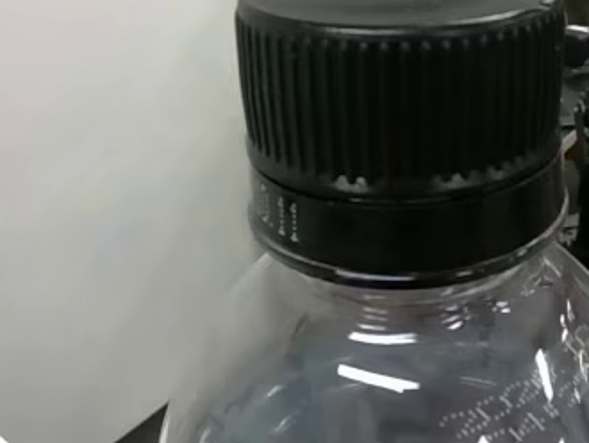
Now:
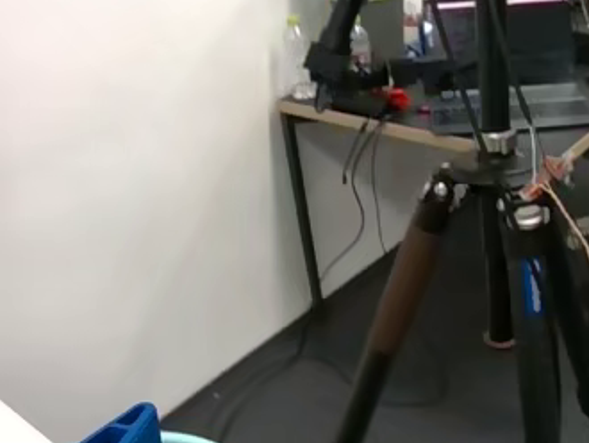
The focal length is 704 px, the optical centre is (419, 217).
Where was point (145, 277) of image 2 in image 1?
[122, 281]
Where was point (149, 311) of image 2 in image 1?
[126, 315]
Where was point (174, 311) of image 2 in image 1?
[152, 315]
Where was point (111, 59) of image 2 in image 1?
[86, 62]
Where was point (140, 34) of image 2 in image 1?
[115, 36]
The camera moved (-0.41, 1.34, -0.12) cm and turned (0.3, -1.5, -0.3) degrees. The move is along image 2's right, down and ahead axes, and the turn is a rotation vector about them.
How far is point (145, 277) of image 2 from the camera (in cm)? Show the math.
In image 1: (122, 281)
Lens distortion: small
Without the rotation = (122, 281) rotated by (-0.3, 1.5, 0.3) degrees = (143, 283)
Parallax in y = 283 - 277 = 6 px, too small to triangulate
Depth by eye: about 165.0 cm
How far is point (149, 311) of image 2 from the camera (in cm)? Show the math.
In image 1: (126, 315)
Lens distortion: small
Without the rotation = (126, 315) rotated by (-0.3, 1.5, 0.3) degrees = (147, 316)
Parallax in y = 316 - 311 = 5 px, too small to triangulate
Depth by eye: about 168.1 cm
